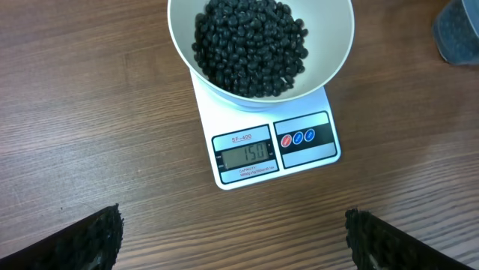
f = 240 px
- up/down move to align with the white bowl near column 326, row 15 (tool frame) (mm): up by 74
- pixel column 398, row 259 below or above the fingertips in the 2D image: below
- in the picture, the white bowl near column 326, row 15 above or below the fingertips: above
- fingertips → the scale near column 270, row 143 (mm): 189
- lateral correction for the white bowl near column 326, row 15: right
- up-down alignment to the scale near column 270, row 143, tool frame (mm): down by 59
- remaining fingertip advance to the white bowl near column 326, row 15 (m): 0.21
